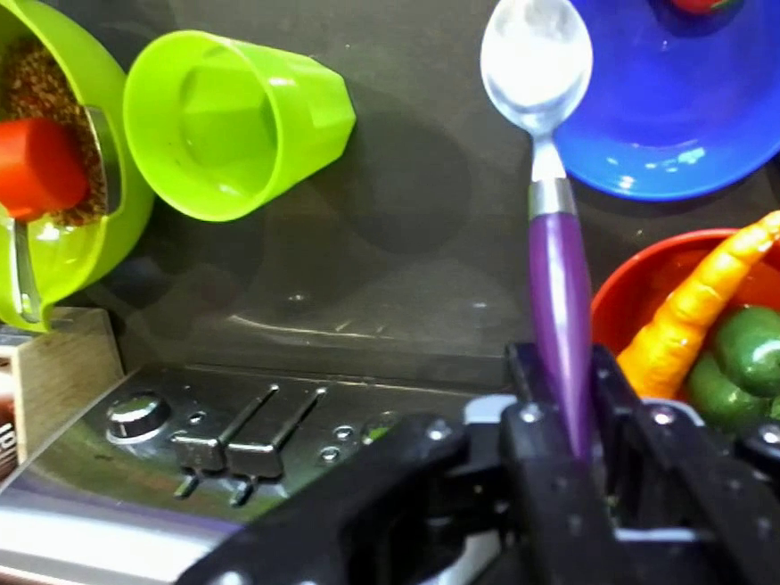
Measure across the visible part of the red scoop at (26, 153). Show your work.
Real size ≈ 5.8 cm
Edge pixels: (15, 120), (45, 212)
Size in pixels = √((45 − 15)² + (212 − 120)²) = 97 px
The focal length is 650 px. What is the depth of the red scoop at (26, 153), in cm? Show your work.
Distance = focal length × real size ÷ size in pixels = 650 × 5.8 ÷ 97 = 38.9 cm
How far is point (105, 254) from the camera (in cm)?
38.4
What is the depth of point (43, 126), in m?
0.422
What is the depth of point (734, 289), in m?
0.311
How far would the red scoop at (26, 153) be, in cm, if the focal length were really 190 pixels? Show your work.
Distance = focal length × real size ÷ size in pixels = 190 × 5.8 ÷ 97 = 11.4 cm
